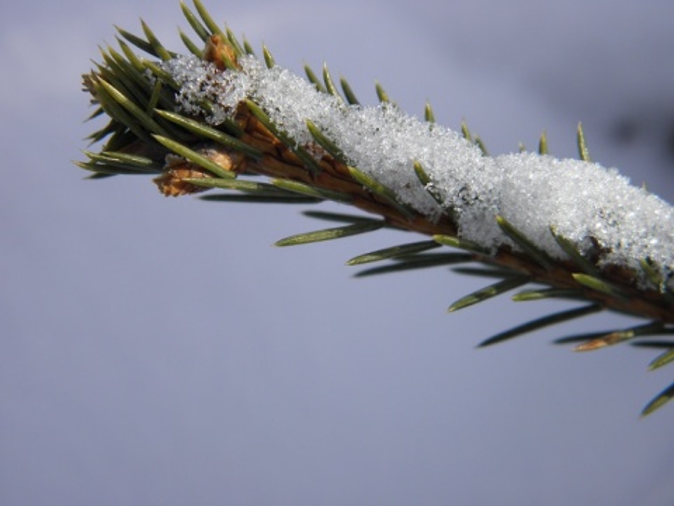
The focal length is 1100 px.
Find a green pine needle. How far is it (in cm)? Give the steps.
Pixel: (330, 234)
Opposite edges: (274, 243), (384, 224)
Span in the image = √((384 - 274)² + (243 - 224)²) = 112 px
Physical span ≈ 1.4 cm
Depth = focal length · physical span / span in the image = 1100 · 1.4 / 112 = 13.8 cm
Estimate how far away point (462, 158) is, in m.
0.14
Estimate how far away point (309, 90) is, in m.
0.14
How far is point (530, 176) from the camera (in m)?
0.14
